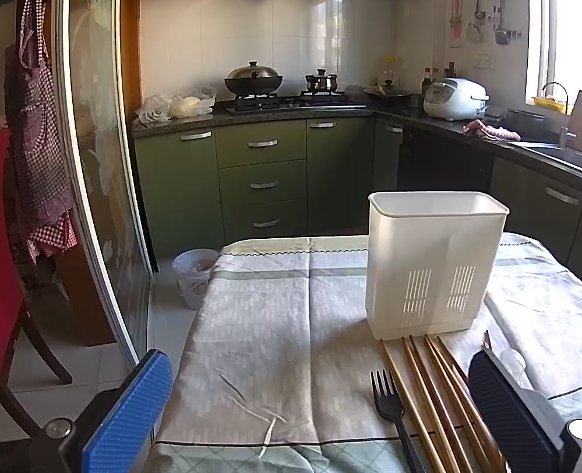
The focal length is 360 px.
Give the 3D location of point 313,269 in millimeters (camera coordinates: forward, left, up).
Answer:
(535, -34, -50)

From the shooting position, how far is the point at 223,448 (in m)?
0.269

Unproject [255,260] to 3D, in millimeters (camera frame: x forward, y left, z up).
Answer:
(567, 57, -37)

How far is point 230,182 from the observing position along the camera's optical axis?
5.945 feet

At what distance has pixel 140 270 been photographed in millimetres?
1508

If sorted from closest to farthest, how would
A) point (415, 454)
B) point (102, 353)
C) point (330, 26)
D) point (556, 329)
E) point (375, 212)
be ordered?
point (415, 454) < point (375, 212) < point (556, 329) < point (102, 353) < point (330, 26)

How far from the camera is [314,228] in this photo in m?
2.079

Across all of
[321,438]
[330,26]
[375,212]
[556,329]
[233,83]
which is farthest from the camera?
[330,26]

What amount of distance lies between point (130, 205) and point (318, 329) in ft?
4.492

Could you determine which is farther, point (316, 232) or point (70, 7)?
point (316, 232)

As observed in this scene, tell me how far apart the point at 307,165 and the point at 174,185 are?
27.58 inches

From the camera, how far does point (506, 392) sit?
78 mm

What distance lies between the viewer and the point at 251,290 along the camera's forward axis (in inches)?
19.42

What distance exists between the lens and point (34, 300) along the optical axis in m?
1.654

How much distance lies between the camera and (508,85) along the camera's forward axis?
150.2cm

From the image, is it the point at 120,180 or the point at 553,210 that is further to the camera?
the point at 120,180

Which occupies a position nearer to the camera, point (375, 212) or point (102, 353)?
point (375, 212)

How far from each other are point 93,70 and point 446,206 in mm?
1125

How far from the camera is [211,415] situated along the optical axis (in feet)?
0.991

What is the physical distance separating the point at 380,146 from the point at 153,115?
1227 mm

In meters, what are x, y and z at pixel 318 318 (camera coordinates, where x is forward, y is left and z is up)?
(0.432, -0.033, -0.100)

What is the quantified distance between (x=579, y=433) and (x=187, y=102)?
1.988m

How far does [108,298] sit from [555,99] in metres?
1.960
